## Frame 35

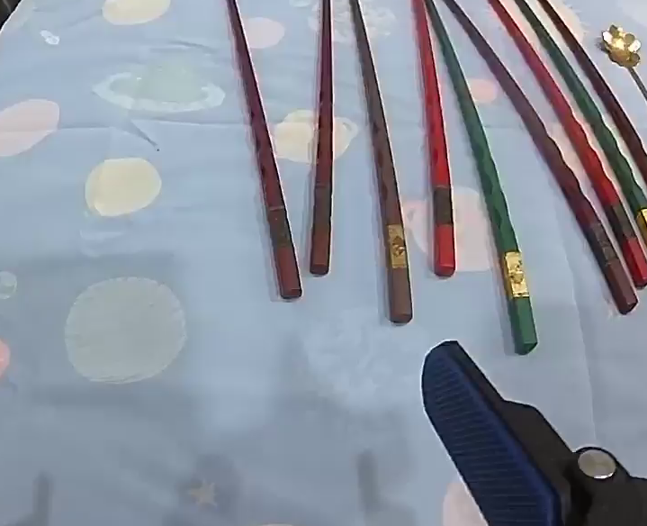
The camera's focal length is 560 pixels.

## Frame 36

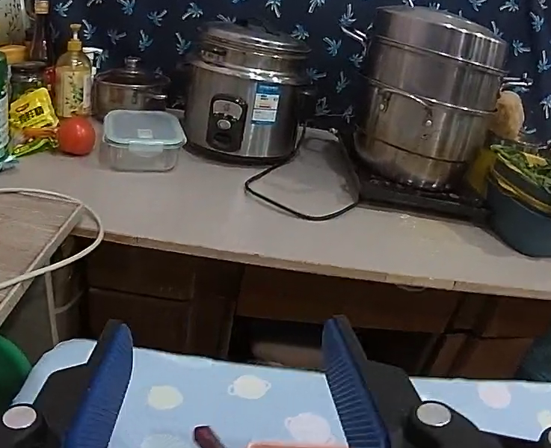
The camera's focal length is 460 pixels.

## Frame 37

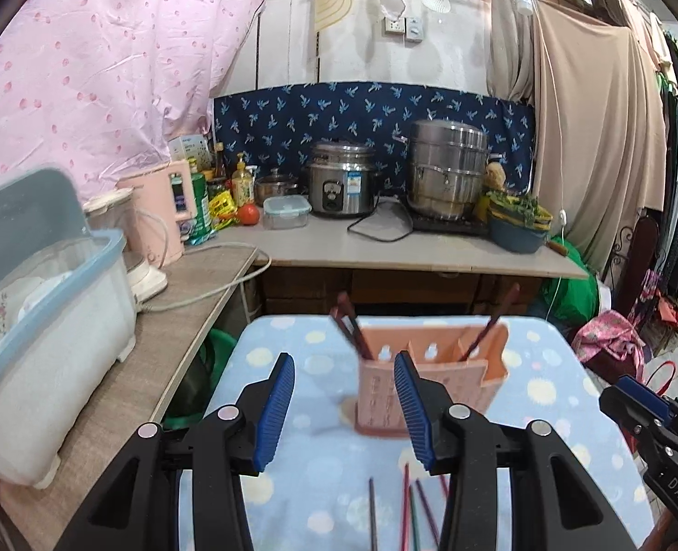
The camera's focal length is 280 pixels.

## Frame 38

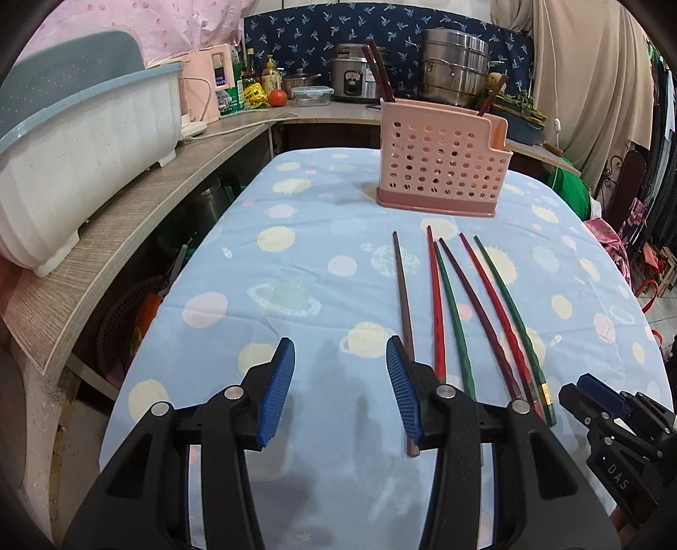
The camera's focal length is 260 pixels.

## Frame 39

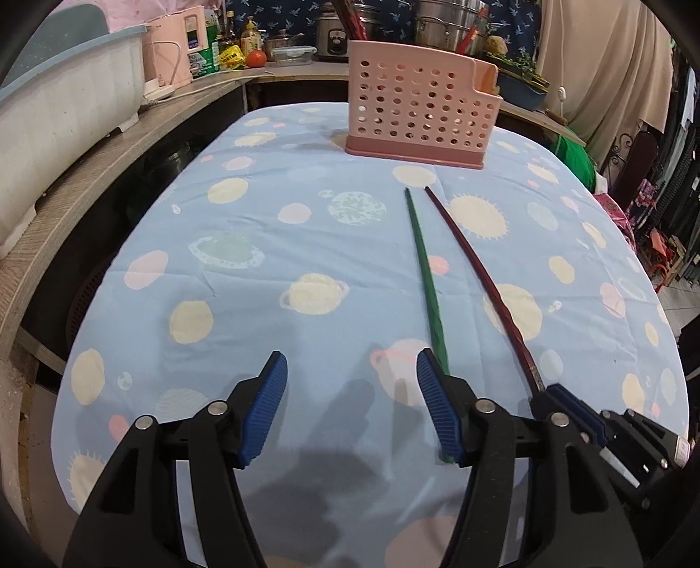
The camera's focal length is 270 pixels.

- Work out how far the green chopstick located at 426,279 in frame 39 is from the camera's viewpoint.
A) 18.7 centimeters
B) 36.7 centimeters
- A
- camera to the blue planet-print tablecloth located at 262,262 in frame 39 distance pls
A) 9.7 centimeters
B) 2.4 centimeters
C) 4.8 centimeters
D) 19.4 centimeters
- D
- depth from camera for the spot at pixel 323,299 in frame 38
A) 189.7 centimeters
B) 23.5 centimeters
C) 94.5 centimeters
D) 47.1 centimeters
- B
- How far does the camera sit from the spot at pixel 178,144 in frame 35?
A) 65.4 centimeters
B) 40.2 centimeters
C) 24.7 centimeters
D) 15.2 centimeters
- C
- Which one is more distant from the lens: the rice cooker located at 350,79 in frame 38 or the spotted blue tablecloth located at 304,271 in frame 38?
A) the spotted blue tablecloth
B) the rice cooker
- B
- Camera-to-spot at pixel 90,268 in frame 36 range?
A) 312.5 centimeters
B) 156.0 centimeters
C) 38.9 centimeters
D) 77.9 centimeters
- D
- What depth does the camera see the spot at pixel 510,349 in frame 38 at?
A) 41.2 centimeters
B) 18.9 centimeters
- B
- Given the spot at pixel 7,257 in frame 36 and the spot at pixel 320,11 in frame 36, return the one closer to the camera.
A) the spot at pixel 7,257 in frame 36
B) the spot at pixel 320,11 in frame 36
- A
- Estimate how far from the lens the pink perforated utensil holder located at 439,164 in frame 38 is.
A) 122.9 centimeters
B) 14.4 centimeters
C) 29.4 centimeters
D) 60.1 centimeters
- C
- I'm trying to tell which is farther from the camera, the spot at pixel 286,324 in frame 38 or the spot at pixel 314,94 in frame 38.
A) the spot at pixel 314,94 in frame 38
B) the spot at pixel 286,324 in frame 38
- A
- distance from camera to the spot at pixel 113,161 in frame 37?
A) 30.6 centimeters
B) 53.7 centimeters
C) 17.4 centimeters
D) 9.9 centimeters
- B
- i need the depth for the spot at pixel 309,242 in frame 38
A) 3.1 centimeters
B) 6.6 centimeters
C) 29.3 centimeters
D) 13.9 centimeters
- C
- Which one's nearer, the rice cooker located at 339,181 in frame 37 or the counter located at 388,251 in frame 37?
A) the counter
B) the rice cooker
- A
